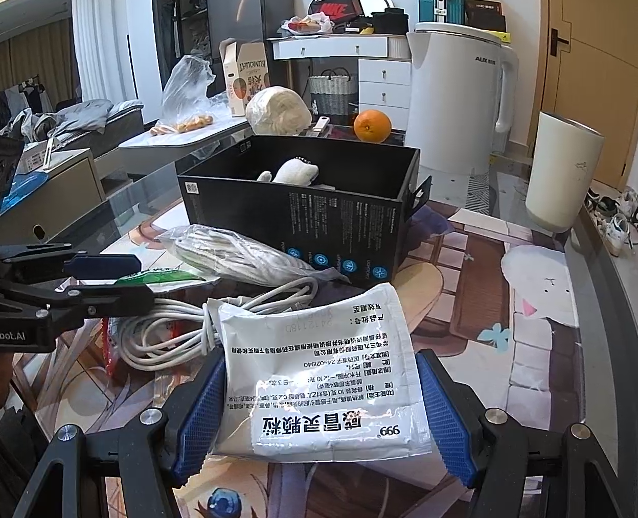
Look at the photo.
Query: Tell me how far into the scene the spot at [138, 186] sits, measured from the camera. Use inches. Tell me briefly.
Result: Estimated at 17.4 inches.
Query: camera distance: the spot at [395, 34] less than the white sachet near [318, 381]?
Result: Nope.
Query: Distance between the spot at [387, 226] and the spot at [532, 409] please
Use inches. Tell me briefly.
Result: Roughly 5.8 inches in a straight line.
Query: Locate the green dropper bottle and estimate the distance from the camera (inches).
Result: I don't see the green dropper bottle anywhere in the frame.
